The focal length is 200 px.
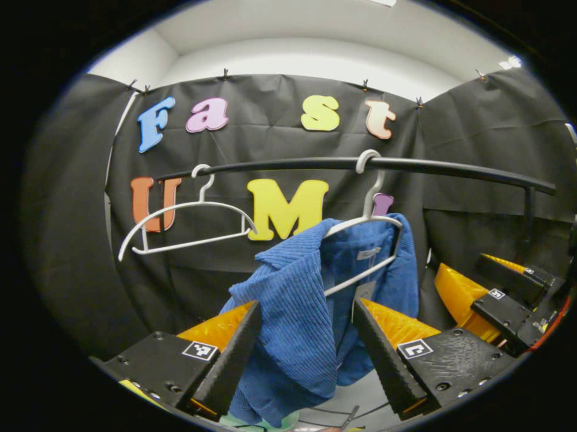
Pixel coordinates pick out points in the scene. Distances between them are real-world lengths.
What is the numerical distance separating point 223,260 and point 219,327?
712mm

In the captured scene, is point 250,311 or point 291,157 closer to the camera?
point 250,311

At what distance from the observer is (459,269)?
512 millimetres

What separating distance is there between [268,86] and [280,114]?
0.20 m

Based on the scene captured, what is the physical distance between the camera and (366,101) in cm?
69.5

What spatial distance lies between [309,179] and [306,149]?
0.470 feet

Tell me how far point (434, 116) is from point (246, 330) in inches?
42.56

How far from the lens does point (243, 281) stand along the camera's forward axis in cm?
76.6

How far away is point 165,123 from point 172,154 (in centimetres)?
20.5

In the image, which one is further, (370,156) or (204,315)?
(204,315)

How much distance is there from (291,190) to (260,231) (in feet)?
0.72

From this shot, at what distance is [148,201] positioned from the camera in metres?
0.70

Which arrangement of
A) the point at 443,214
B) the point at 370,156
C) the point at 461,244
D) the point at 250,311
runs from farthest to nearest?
the point at 443,214
the point at 461,244
the point at 370,156
the point at 250,311

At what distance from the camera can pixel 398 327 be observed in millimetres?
79

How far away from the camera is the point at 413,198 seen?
0.75 m

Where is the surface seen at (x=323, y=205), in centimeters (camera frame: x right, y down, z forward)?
(14.2, -4.9, 76.1)

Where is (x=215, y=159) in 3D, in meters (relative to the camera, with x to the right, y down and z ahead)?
(-0.312, -0.266, 0.732)

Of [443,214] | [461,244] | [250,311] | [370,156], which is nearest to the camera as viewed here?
[250,311]

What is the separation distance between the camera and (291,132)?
72.1cm

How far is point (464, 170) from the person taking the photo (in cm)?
12.8

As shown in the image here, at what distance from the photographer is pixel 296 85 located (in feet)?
2.25

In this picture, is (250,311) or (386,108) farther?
(386,108)

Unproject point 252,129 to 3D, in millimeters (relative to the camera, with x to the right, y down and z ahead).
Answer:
(-162, -414, 721)
